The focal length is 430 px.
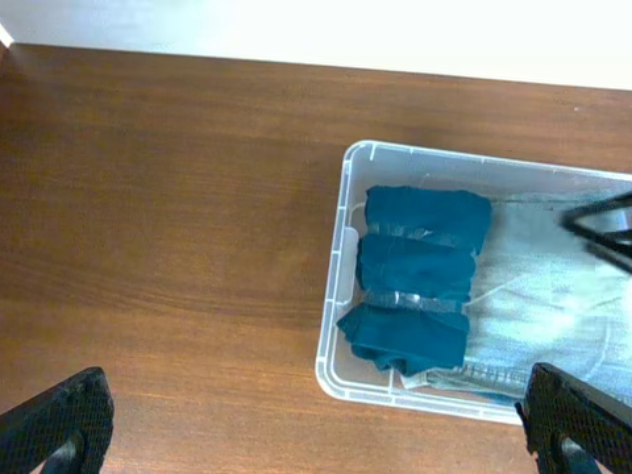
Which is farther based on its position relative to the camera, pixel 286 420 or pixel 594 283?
pixel 286 420

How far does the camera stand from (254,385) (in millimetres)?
522

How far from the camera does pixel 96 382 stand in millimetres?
90

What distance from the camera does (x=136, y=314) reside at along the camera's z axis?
556mm

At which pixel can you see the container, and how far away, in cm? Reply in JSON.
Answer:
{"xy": [342, 263], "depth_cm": 47.9}

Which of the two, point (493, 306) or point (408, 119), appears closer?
point (493, 306)

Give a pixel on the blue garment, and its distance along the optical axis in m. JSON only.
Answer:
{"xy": [418, 285], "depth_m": 0.435}

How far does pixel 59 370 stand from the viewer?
0.533m

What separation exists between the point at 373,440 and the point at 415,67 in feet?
1.820

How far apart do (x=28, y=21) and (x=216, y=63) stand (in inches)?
11.91

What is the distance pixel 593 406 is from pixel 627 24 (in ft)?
2.298

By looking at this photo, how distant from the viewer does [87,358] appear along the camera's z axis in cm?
53.8

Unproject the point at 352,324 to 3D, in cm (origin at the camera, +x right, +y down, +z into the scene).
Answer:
(4.0, 9.6, 46.7)

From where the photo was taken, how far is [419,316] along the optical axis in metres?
0.433

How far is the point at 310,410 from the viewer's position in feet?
1.674

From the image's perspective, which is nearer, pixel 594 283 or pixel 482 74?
pixel 594 283

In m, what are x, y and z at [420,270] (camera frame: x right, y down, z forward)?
(0.108, 0.035, 0.438)

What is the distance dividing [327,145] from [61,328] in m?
0.438

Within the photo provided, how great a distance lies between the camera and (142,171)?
632mm
